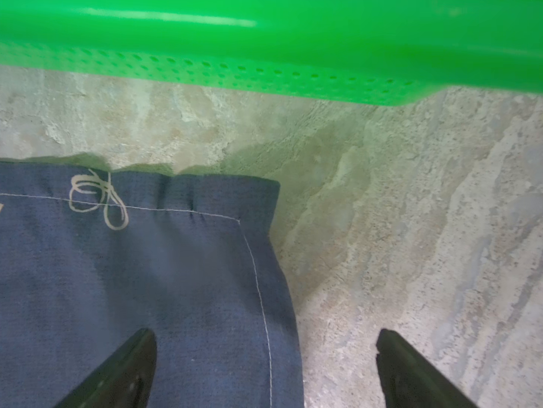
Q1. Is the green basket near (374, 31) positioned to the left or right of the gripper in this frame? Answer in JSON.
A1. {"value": "right"}

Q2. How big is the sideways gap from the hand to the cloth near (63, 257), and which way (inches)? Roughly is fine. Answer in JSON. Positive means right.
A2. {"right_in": -5}

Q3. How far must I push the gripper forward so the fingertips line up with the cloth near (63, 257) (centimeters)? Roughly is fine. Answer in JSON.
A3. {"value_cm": 5}

